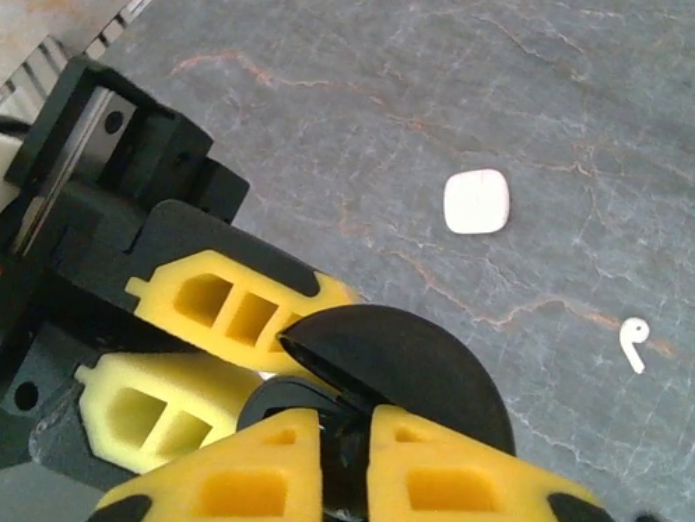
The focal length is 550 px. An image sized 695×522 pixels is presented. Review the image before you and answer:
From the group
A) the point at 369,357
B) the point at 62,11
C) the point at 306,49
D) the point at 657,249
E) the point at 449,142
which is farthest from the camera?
the point at 62,11

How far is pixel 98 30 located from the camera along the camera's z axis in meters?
0.649

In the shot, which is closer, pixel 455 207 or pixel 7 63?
pixel 455 207

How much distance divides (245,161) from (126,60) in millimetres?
205

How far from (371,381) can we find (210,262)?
1.72 inches

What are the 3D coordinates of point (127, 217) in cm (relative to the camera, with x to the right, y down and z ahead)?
(-4.6, -0.9, 11.3)

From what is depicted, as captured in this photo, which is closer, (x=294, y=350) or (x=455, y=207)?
(x=294, y=350)

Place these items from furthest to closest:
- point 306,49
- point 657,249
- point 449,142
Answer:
point 306,49, point 449,142, point 657,249

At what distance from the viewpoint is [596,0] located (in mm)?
392

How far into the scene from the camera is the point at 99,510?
2.46 inches

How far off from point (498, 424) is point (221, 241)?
0.065 metres

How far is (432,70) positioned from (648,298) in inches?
9.07

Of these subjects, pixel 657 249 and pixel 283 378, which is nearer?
pixel 283 378

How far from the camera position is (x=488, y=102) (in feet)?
1.342

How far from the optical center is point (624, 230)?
0.360m

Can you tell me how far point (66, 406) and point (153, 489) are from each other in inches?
2.42

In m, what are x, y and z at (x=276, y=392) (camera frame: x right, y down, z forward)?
(-0.014, 0.025, 0.106)

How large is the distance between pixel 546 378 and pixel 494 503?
31.5cm

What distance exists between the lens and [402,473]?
2.74 inches

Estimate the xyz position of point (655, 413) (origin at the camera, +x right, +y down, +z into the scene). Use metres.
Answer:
(0.187, 0.093, 0.337)

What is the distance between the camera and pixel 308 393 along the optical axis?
0.104 metres

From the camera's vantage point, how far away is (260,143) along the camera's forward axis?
0.479 metres

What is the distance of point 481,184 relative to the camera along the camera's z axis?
14.93 inches
